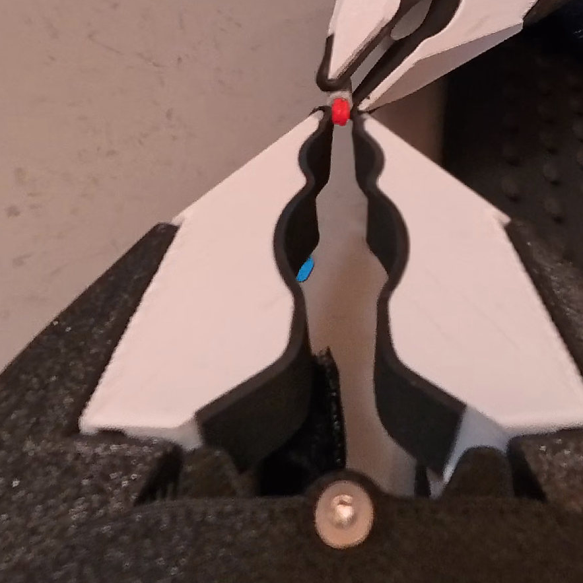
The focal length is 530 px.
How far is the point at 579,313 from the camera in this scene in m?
0.076

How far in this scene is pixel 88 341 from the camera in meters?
0.080

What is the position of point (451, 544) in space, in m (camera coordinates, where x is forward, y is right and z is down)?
(0.055, 0.015, 0.022)

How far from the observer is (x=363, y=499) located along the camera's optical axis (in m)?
0.058

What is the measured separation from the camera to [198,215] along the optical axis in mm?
98

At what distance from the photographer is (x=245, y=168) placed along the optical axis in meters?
0.108

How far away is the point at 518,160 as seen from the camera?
230mm

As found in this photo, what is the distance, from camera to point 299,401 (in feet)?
0.262

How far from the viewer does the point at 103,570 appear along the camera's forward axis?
0.186 feet

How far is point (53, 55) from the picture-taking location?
0.663 ft
